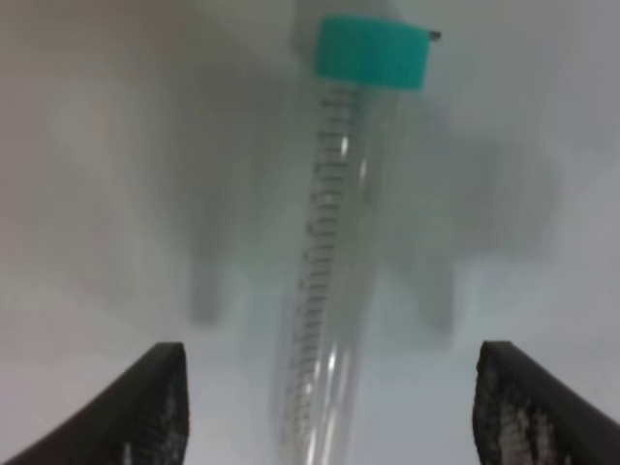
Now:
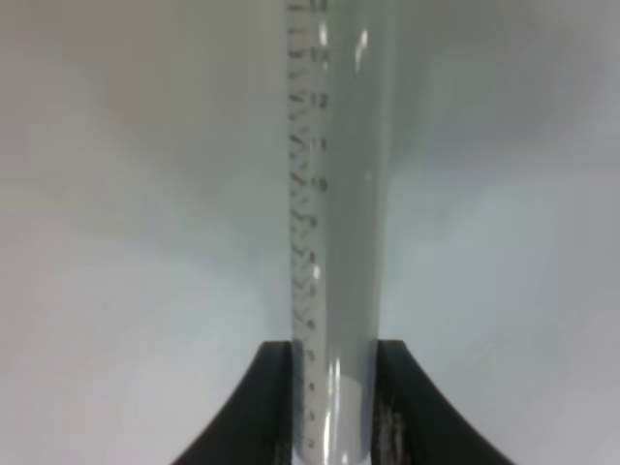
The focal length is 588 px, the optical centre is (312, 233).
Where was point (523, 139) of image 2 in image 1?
[456, 303]
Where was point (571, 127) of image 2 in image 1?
[498, 289]
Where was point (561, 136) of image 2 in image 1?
[490, 297]
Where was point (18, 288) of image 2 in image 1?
out of view
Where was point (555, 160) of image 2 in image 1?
[489, 319]
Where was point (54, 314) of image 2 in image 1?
out of view
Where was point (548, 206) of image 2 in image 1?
hidden
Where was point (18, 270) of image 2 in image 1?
out of view
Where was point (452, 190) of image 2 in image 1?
[397, 354]
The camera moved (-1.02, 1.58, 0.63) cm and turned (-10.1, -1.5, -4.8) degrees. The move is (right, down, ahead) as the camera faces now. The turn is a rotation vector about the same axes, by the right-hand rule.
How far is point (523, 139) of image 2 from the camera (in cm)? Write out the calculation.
Same point in image 1: (456, 303)
Lens distortion: small
With the camera's turn undone = (456, 303) rotated by (10.1, 1.5, 4.8) degrees = (469, 212)
Disparity in y = 212 - 139 = 73 px
Pixels from centre = 212 - 233 = -21 px
Depth = (focal length × move down - pixels from centre × move ahead) / disparity = (588 × 1.58 - (-21) × 0.63) / 73 = (929.04 - (-13.23)) / 73 = 942.27 / 73 = 12.9 cm
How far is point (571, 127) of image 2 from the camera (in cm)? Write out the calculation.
Same point in image 1: (498, 289)
Lens distortion: small
With the camera's turn undone = (498, 289) rotated by (10.1, 1.5, 4.8) degrees = (513, 201)
Disparity in y = 201 - 127 = 74 px
Pixels from centre = 201 - 233 = -32 px
Depth = (focal length × move down - pixels from centre × move ahead) / disparity = (588 × 1.58 - (-32) × 0.63) / 74 = (929.04 - (-20.16)) / 74 = 949.2 / 74 = 12.8 cm
